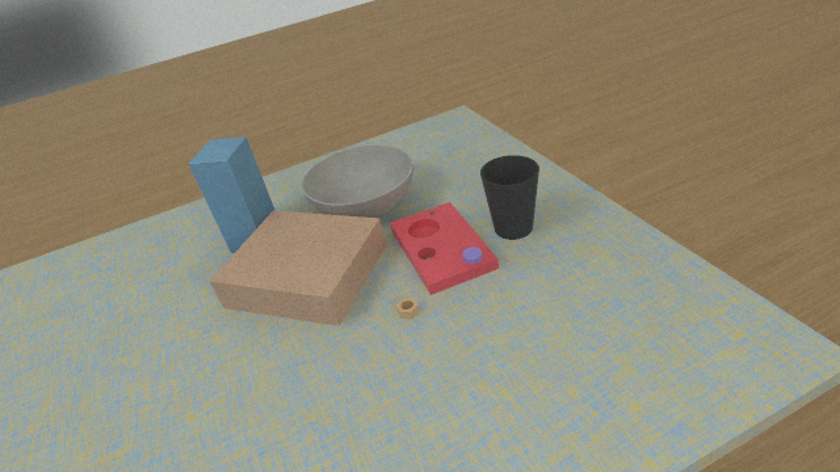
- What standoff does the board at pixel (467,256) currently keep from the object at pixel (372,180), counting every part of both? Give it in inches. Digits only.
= 1
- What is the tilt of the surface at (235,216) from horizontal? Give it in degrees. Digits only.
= 90
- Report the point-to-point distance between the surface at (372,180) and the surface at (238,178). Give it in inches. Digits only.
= 10
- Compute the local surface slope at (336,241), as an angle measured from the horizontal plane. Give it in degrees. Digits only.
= 0
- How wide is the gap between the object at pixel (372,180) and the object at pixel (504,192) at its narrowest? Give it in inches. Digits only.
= 5
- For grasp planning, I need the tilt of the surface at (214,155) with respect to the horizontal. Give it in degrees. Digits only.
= 2
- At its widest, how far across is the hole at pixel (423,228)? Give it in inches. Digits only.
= 2
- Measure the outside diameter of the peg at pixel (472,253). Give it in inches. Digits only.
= 1
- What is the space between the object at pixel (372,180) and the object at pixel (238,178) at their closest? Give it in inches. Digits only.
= 2
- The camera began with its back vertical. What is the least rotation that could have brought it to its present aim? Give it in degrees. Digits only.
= 37
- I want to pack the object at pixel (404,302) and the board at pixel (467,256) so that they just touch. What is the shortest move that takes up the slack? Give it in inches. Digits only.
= 1
